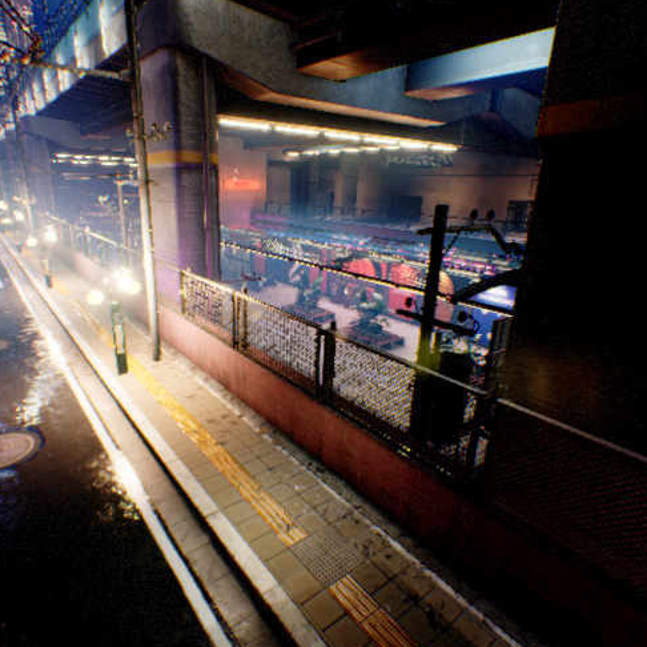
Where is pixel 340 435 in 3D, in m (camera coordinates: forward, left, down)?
(6.22, -0.23, 1.63)

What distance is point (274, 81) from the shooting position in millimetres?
13684

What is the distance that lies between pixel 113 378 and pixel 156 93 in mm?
9294

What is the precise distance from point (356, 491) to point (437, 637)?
2080 millimetres

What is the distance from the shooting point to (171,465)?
6.44 meters

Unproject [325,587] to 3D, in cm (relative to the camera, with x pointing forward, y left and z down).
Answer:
(466, -1, 288)

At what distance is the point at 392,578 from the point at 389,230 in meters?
31.7

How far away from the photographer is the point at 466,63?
15.5 metres

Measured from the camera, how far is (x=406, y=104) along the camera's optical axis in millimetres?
17798

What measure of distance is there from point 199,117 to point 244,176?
121 ft

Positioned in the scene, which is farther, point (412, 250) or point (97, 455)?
point (412, 250)

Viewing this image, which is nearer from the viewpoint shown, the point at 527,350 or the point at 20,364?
the point at 527,350

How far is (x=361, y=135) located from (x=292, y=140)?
24167mm

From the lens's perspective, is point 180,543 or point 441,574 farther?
point 180,543

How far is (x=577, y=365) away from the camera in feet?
17.3

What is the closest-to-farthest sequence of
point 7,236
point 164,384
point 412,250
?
point 164,384 < point 412,250 < point 7,236

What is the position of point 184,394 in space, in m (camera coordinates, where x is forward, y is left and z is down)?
(8.63, 2.89, 1.47)

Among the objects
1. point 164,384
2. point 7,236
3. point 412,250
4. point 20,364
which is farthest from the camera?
point 7,236

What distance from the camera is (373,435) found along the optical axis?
5586 millimetres

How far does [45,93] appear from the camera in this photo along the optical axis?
29.7 m

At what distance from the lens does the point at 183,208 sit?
1342 cm

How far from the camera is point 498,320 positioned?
16.9 metres

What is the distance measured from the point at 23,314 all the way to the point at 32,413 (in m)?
7.58
